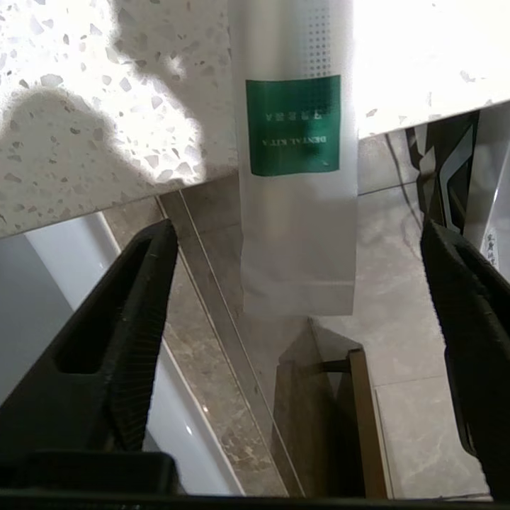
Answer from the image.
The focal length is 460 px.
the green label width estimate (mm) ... 27
